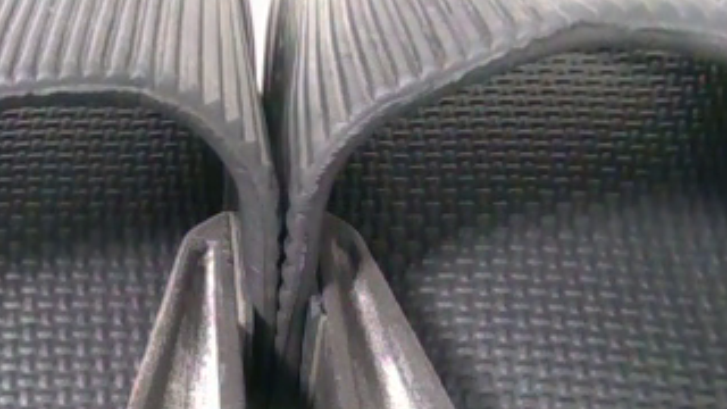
What depth does the camera see the point at x=92, y=319 at? From the viewpoint of this photo, the point at x=92, y=319 is 142 millimetres away.
Please estimate how far the point at x=680, y=226 lies from the point at x=691, y=137. Straight-line distance, the point at x=680, y=226 to the point at x=691, y=137: 20 millimetres.
In this picture, how far from the camera is the point at x=680, y=226? From where the picture was taken, the point at x=680, y=226 is about 172 millimetres away.
What's the z-distance of the point at x=455, y=216 from the camera? From where the picture was taken, the point at x=455, y=216 is about 163 millimetres away.
